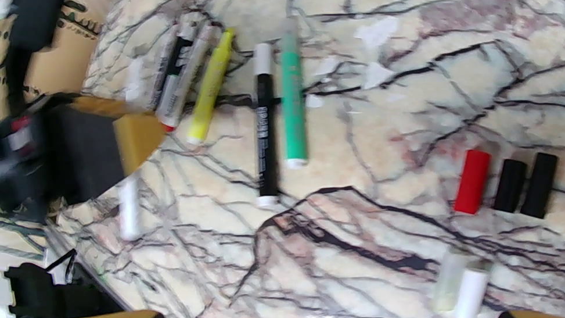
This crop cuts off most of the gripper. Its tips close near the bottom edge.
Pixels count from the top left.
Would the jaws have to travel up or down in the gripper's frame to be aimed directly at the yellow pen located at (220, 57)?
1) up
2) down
2
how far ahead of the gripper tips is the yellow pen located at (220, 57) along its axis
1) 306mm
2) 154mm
1
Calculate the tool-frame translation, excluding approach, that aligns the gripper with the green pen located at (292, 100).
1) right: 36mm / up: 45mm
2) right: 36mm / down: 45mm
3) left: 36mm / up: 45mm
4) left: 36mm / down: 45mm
4
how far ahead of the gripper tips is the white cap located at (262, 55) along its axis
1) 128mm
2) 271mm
2
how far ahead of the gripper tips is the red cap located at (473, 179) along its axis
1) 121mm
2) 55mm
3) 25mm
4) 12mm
1
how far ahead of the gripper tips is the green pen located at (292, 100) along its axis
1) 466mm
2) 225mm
2
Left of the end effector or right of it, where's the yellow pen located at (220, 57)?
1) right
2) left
2
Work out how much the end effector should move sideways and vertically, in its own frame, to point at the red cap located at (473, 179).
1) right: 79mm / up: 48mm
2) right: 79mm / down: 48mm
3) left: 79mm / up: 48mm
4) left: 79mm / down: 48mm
2
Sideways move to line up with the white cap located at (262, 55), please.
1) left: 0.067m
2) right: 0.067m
1
